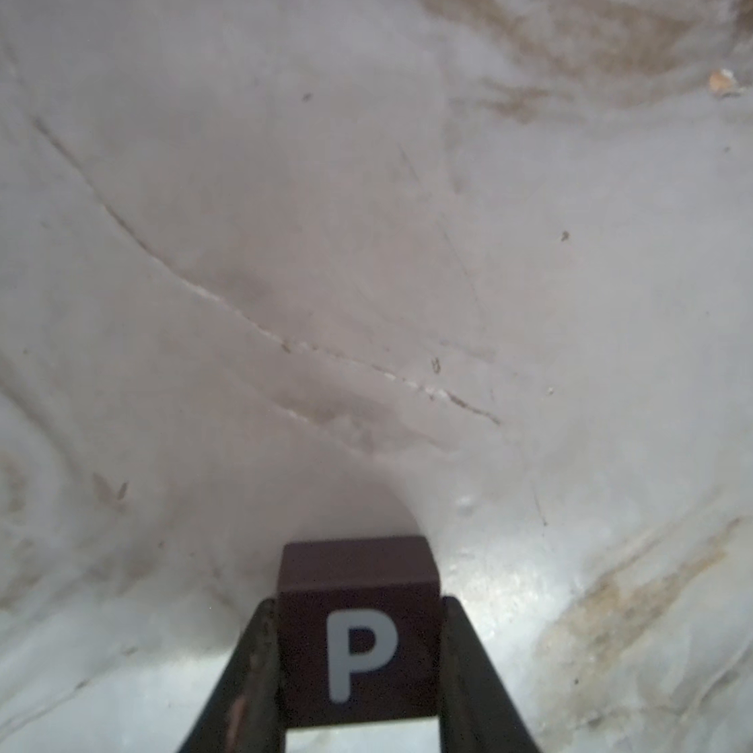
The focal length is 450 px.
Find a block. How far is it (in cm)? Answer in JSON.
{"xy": [357, 589], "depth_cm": 8.0}
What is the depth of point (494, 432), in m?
0.094
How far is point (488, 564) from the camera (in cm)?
9.8
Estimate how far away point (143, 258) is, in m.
0.081
